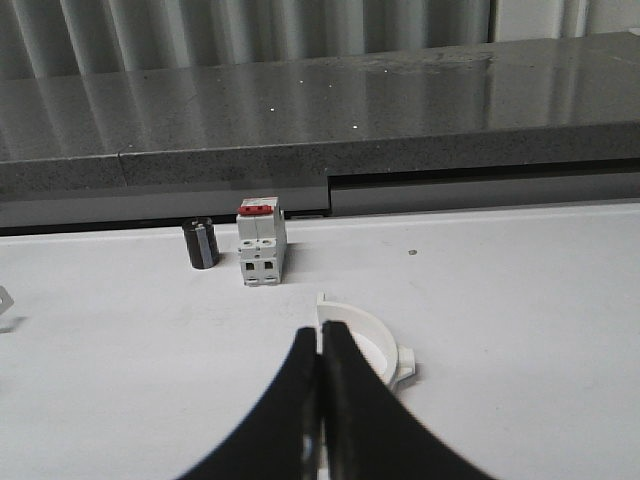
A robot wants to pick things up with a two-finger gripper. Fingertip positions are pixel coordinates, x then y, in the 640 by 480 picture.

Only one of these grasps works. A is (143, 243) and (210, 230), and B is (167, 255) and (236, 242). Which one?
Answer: B

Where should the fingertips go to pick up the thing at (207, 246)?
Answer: [[177, 254], [227, 243]]

